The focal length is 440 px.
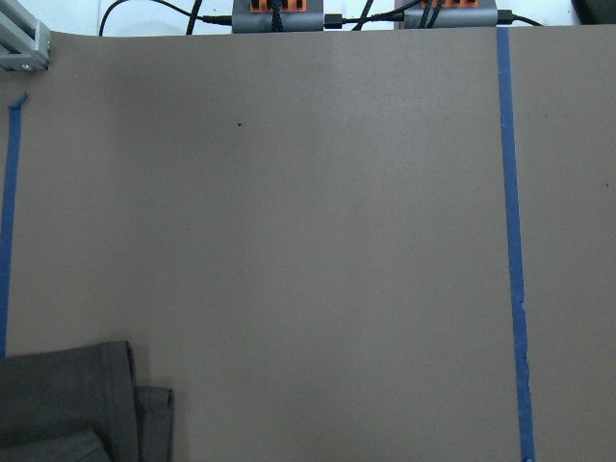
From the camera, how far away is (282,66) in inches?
14.64

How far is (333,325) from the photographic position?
0.342 metres

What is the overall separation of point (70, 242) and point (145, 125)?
0.111 meters

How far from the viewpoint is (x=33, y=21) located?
34.6 centimetres

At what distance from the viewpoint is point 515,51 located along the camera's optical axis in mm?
370

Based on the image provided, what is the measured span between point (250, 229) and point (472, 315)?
0.184 meters

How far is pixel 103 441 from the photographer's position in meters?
0.329

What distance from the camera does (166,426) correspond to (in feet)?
1.078

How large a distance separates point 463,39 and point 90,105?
315 millimetres

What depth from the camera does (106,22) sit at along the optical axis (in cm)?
48.0

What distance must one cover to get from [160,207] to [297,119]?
0.433ft

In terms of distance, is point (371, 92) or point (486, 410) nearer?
point (486, 410)

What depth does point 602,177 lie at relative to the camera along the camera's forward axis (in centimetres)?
35.4

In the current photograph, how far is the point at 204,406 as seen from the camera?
334mm

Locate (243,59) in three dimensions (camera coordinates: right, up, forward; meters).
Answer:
(-0.055, 0.143, 0.373)

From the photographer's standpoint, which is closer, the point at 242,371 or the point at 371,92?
the point at 242,371

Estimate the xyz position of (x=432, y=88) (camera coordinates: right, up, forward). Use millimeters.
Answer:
(102, 117, 367)

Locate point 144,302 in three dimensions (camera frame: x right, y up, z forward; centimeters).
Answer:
(-12.8, -5.7, 34.6)

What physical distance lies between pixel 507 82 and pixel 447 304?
19.0 centimetres

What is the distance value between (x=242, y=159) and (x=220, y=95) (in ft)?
0.189
